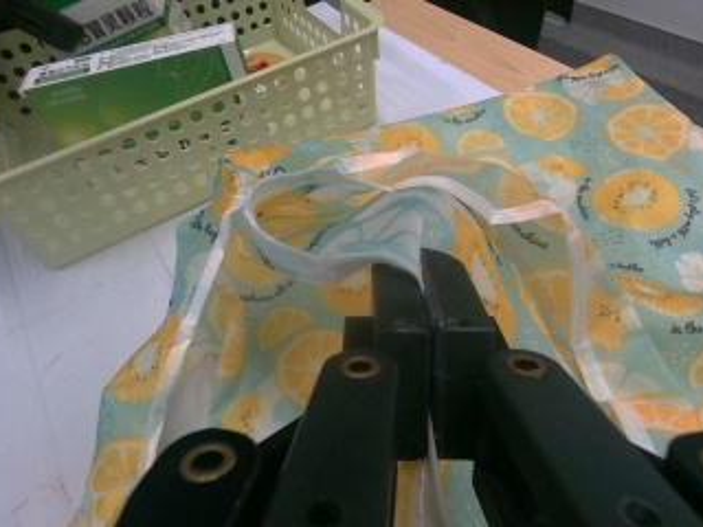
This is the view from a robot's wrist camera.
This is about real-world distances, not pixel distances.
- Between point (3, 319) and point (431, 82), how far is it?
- 0.374 metres.
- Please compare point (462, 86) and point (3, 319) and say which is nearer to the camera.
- Point (3, 319).
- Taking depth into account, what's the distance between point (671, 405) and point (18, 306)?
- 0.387 metres.
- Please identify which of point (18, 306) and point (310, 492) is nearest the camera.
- Point (310, 492).
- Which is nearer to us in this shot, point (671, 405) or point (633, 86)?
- Point (671, 405).
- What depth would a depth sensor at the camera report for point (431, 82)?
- 0.425 metres.
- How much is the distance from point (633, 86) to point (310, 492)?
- 0.355 metres.
